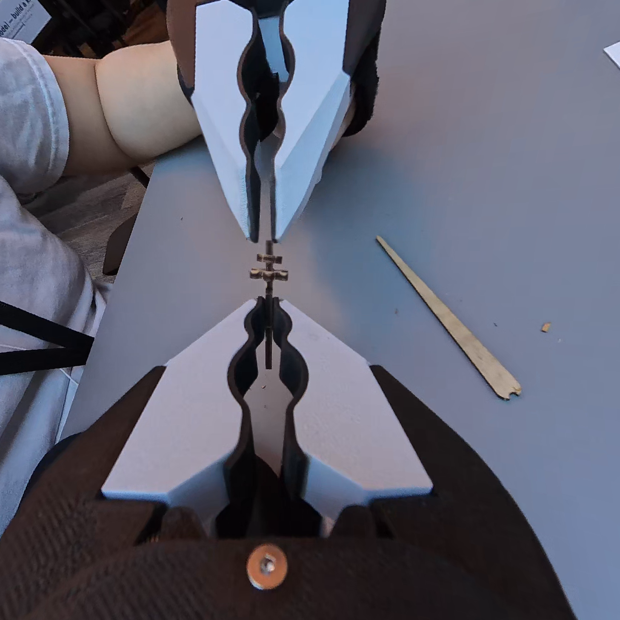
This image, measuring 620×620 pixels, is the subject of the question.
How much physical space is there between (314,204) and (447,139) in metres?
0.085

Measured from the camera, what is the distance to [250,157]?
128 millimetres

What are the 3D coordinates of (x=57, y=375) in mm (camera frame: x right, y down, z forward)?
(-198, 51, 242)

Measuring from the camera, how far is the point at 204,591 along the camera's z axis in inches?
1.73

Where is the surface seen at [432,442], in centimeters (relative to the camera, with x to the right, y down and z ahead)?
(2.5, 2.9, 7.5)

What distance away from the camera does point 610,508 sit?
0.119 metres

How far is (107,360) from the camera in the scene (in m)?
0.242

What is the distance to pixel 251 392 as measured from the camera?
186 millimetres

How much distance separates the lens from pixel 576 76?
0.206 m

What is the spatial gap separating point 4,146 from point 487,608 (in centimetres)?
40.5

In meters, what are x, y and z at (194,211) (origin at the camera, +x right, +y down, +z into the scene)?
(-0.102, -0.083, 0.289)

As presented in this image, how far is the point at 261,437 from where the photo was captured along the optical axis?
6.75 inches

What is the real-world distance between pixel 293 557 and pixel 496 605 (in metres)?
0.028

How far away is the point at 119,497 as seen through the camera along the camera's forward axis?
2.28 inches

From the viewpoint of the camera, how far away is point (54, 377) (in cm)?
24.1
